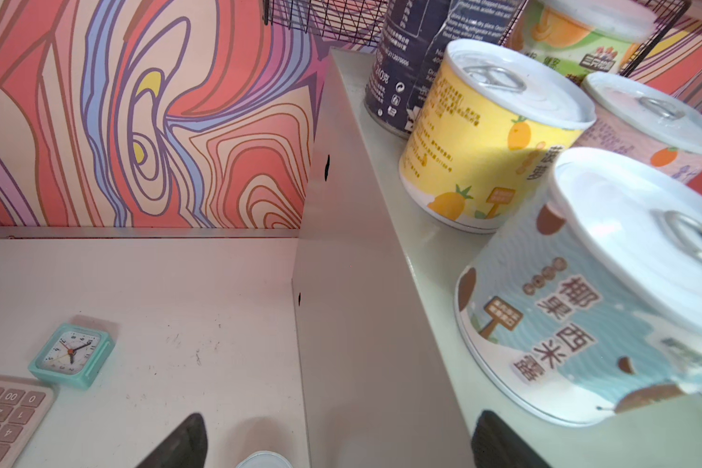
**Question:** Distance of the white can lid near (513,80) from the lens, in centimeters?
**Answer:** 15.2 centimeters

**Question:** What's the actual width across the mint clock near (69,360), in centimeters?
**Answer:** 7.1 centimeters

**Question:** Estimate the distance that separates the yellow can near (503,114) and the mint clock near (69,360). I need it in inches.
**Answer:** 19.8 inches

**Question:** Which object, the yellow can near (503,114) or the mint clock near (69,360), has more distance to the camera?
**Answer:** The mint clock

